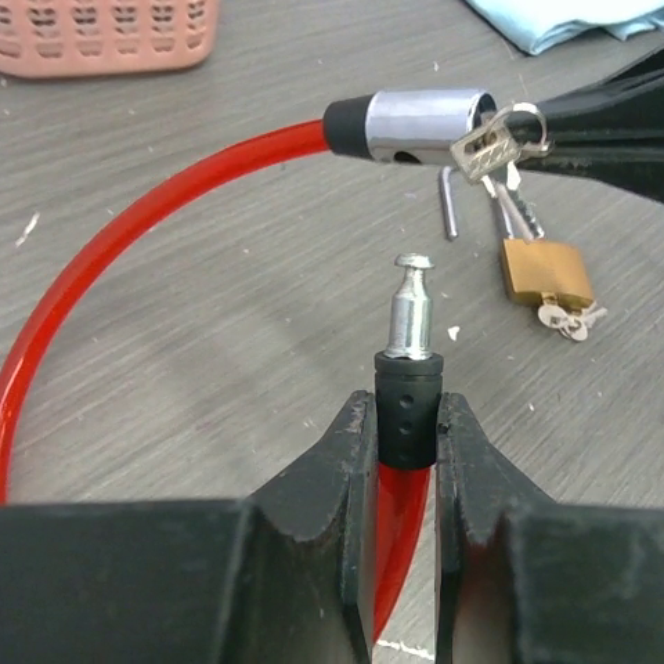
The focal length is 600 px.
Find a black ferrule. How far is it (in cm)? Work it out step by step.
Position in the image: (406, 376)
Endpoints: (408, 360), (408, 469)
Size in the image = 469 - 360 = 109 px
Actual size ≈ 2.5 cm
Depth = focal length · actual size / size in the image = 600 · 2.5 / 109 = 13.8 cm
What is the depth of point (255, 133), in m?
0.405
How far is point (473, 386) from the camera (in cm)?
34.2
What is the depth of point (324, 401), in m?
0.310
